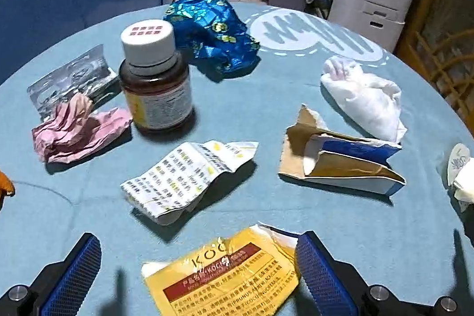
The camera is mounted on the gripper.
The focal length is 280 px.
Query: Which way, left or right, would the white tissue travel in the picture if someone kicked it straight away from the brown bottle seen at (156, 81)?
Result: Right.
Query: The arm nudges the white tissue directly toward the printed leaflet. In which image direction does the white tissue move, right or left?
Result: Left.
